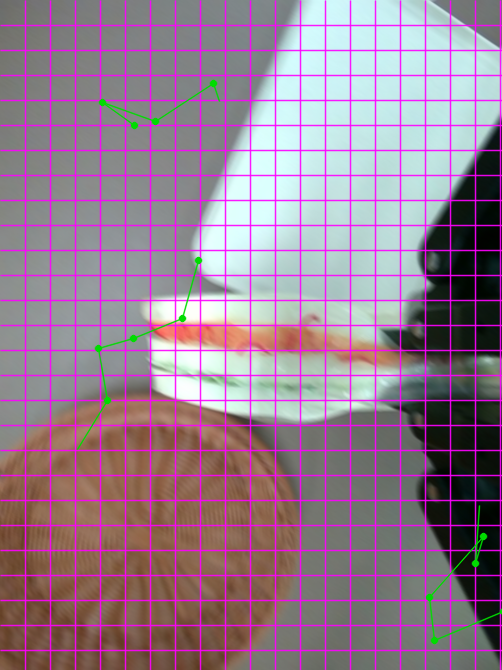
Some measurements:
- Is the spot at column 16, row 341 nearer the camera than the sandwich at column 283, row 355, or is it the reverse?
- the sandwich at column 283, row 355
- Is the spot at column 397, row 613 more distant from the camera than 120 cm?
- no
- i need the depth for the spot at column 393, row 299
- 45.3 cm
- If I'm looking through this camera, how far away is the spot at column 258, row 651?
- 44.3 cm
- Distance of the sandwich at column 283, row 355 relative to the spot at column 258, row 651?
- 45.2 cm
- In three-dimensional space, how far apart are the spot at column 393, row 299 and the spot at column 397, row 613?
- 36.9 cm
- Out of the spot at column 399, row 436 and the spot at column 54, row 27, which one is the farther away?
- the spot at column 399, row 436
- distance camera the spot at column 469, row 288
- 10.7 cm
